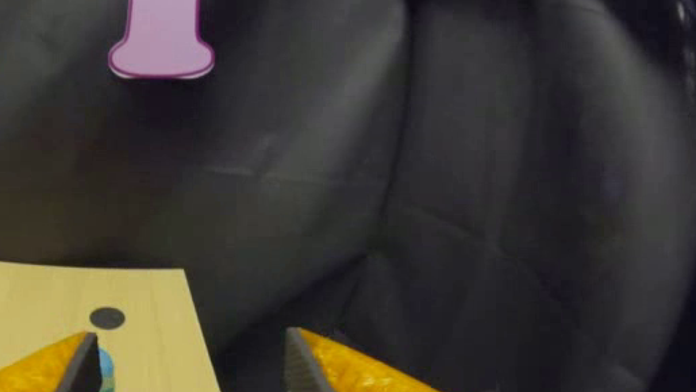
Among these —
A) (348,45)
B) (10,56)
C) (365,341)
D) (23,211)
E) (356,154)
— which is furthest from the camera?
(365,341)

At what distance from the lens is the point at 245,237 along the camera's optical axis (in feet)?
2.27

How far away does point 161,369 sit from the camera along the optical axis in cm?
43.8

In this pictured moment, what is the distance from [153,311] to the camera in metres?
0.54

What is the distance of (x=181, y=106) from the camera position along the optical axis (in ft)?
1.77

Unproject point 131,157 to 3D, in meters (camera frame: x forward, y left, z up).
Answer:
(0.534, 0.333, 0.058)

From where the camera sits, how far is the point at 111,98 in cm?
46.9

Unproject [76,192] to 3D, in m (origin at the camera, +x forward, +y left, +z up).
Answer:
(0.509, 0.421, -0.016)

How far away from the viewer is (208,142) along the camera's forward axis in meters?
0.59

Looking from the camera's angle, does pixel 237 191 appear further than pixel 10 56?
Yes

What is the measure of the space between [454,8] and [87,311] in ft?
2.75

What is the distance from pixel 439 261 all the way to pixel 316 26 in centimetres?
51.8

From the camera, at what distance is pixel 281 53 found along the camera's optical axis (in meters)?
0.59

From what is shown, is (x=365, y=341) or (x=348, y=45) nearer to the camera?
(x=348, y=45)

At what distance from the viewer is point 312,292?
82.1cm

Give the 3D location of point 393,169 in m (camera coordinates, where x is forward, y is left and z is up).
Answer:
(0.782, -0.093, 0.056)

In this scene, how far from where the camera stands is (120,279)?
0.57 metres

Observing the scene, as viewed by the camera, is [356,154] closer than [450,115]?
No

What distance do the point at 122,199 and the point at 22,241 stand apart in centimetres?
21.2

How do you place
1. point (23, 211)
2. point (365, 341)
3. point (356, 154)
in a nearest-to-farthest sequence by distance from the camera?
point (23, 211) → point (356, 154) → point (365, 341)

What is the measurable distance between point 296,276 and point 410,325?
0.847ft

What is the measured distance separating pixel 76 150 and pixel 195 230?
259 millimetres

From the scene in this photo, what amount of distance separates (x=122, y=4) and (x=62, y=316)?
54.9cm
